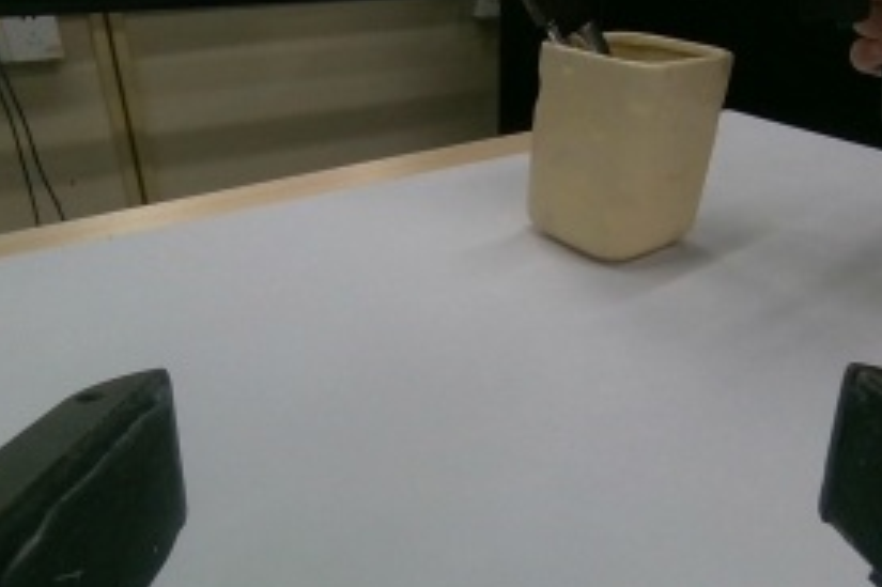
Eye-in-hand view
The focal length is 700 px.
* **the cream square cup span across:** 97 mm
